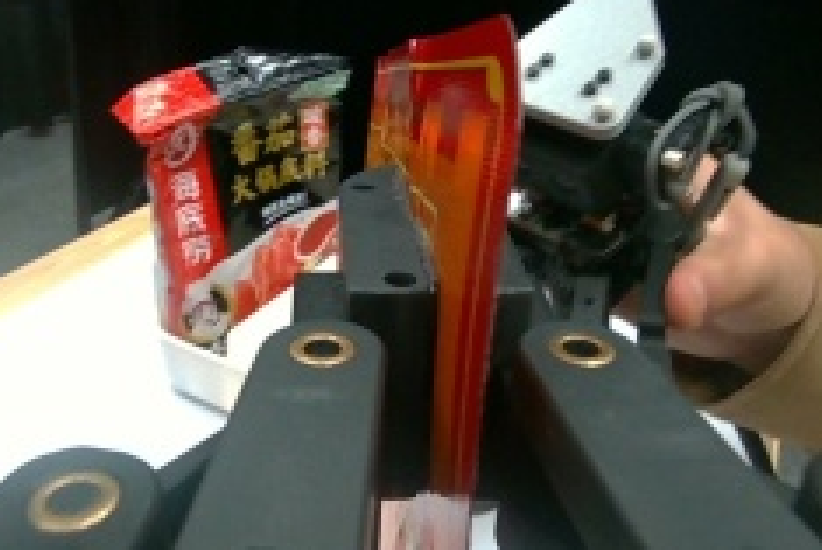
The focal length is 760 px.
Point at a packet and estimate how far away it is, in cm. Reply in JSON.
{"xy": [229, 117], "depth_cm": 43.9}
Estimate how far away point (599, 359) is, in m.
0.08
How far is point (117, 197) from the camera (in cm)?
164.7
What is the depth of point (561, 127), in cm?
24.8
